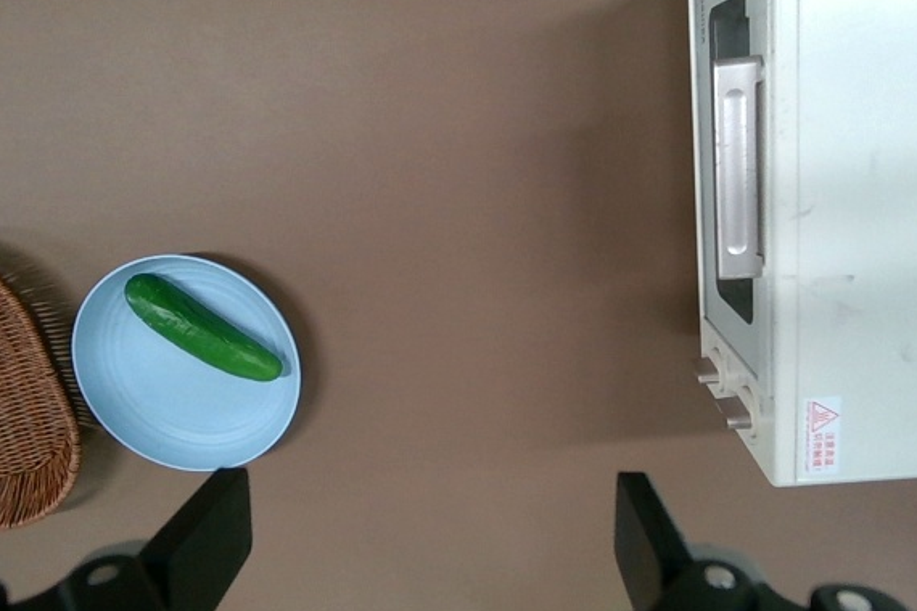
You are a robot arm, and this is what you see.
Test: the handle located at <736, 77> width greater than 6 cm?
no

Roughly how long would you say the handle located at <736, 77> is in cm?
13.2 cm end to end.

